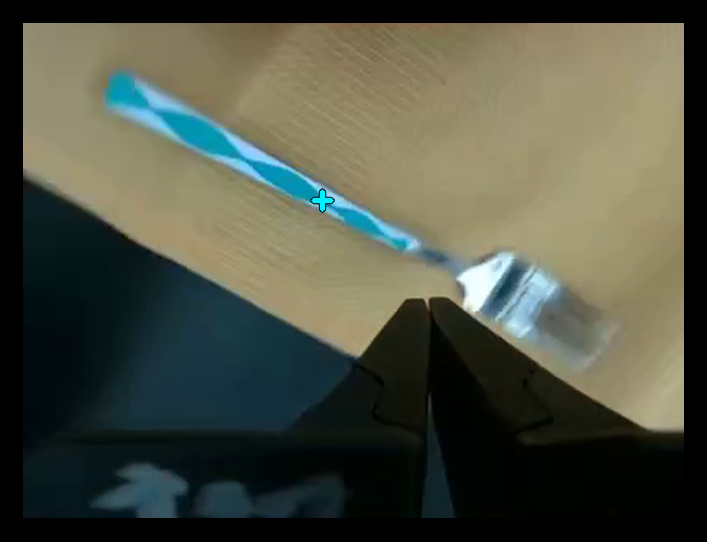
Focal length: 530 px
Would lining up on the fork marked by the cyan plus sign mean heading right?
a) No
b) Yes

a

